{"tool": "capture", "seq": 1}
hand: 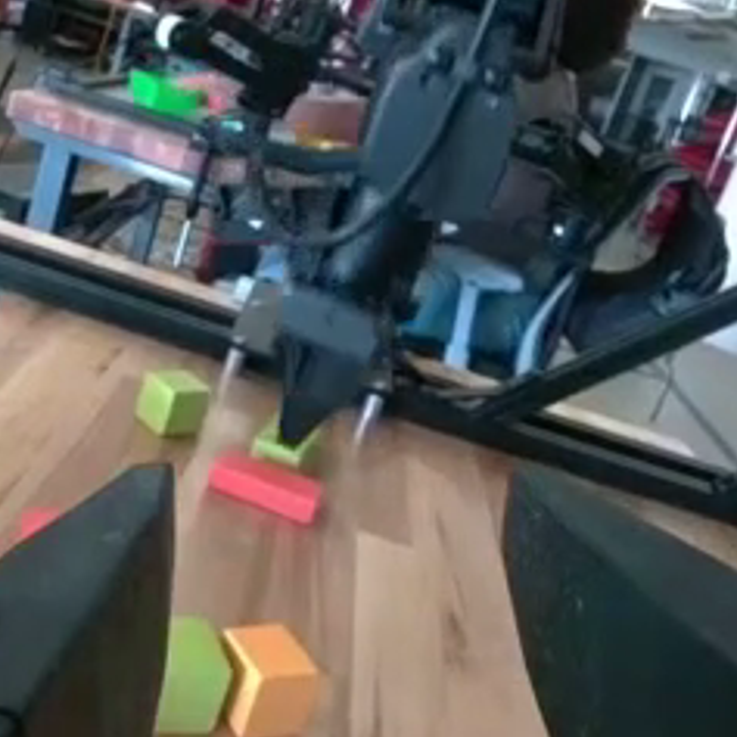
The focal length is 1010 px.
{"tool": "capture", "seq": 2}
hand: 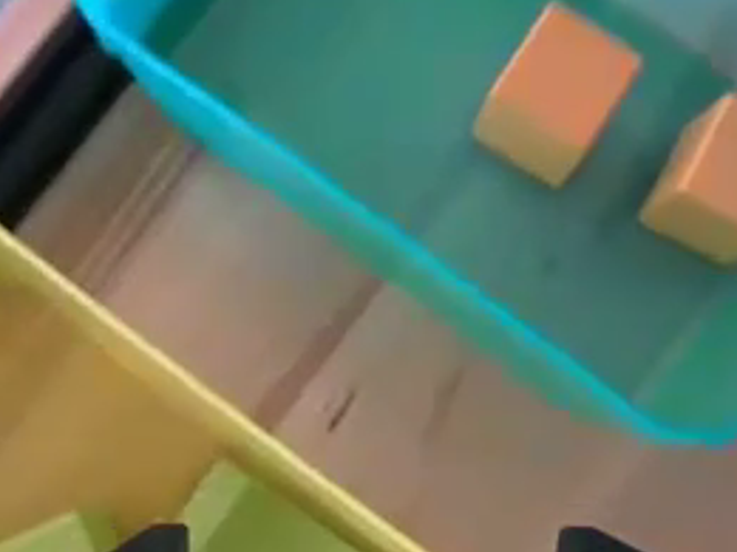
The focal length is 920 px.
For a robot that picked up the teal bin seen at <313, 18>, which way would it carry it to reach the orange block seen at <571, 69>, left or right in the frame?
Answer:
right
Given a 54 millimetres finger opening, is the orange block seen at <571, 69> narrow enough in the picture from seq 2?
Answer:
Yep
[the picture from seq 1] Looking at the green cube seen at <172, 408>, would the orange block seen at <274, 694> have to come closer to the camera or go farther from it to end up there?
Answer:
farther
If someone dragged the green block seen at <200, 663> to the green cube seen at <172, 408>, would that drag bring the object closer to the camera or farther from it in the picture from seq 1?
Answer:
farther
